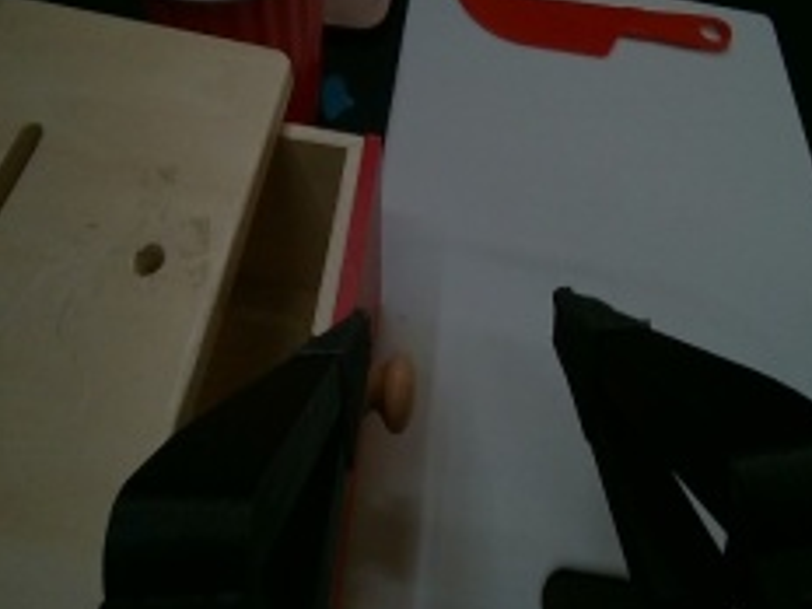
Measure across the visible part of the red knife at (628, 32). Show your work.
Real size: about 18.6 cm
Opposite edges: (467, 10), (727, 46)
Size in pixels = sqrt((727 - 467)^2 + (46 - 10)^2) = 262 px
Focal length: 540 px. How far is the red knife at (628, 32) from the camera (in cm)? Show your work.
Distance from the camera = focal length * real size / size in pixels = 540 * 18.6 / 262 = 38.3 cm
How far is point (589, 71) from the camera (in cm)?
35.8
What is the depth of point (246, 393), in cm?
9.7
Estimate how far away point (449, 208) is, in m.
0.30
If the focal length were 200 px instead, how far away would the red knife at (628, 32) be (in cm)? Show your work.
Distance from the camera = focal length * real size / size in pixels = 200 * 18.6 / 262 = 14.2 cm
